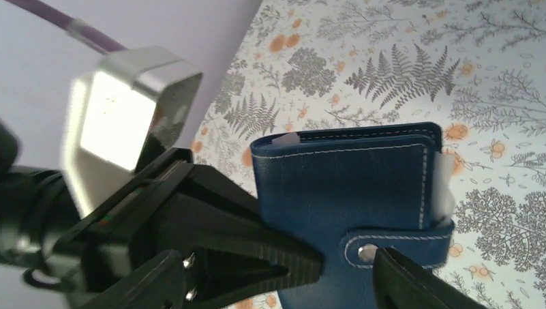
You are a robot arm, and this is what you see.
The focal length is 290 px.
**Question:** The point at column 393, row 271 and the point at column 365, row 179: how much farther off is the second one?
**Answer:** roughly 3.9 cm

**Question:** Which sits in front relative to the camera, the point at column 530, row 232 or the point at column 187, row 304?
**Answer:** the point at column 187, row 304

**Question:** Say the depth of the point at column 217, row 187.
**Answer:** roughly 15.3 cm

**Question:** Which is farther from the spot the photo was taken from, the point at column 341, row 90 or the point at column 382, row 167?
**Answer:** the point at column 341, row 90

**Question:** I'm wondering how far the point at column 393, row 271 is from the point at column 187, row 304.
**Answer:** roughly 10.5 cm

